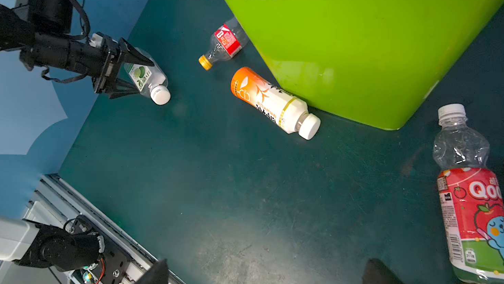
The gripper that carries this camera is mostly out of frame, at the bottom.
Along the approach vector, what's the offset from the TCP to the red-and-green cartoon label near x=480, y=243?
120 millimeters
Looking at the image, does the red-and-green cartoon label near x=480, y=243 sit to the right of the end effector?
yep
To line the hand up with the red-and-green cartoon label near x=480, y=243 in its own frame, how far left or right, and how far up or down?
250 millimeters right / 128 millimeters down
